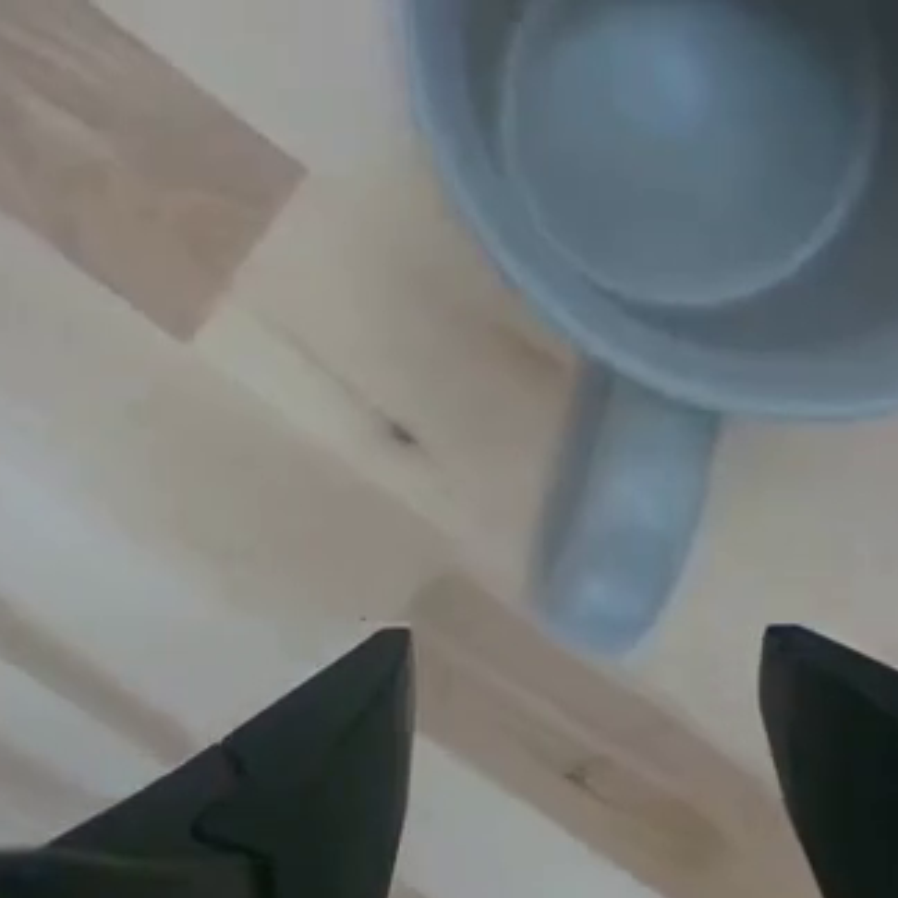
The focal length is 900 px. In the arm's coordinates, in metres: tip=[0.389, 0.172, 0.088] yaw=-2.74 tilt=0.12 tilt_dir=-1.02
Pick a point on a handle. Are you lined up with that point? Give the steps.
Handle: at (638, 453)
Spot straight below the gripper: (582, 620)
Gap right in the image ≈ 0.007 m
Gap up in the image ≈ 0.023 m
Image right, in the arm's axes = (cos(yaw), sin(yaw)) = (cos(-2.74), sin(-2.74)) = (-0.920, -0.391)
Image up, in the arm's axes = (-sin(yaw), cos(yaw)) = (0.391, -0.920)
Move = gap right * image right + gap up * image up = 0.007 * (-0.920, -0.391) + 0.023 * (0.391, -0.920) = (0.003, -0.024) m
Goal = tip + move = (0.389, 0.172) + (0.003, -0.024) = (0.392, 0.148) m
Length of the move = sqrt(0.003^2 + (-0.024)^2) = 0.024 m
Lined up (within 0.02 m)? 0.024 >= 0.02, so no
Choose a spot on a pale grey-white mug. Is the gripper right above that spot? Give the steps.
Pale grey-white mug: at (821, 203)
Spot straight below the gripper: (582, 620)
Gap right in the image ≈ 0.056 m
Gap up in the image ≈ 0.061 m
Image right, in the arm's axes = (cos(yaw), sin(yaw)) = (cos(-2.74), sin(-2.74)) = (-0.920, -0.391)
Image up, in the arm's axes = (-sin(yaw), cos(yaw)) = (0.391, -0.920)
Move = gap right * image right + gap up * image up = 0.056 * (-0.920, -0.391) + 0.061 * (0.391, -0.920) = (-0.028, -0.078) m
Goal = tip + move = (0.389, 0.172) + (-0.028, -0.078) = (0.361, 0.094) m
Length of the move = sqrt((-0.028)^2 + (-0.078)^2) = 0.083 m
Lined up (within 0.02 m)? 0.083 >= 0.02, so no
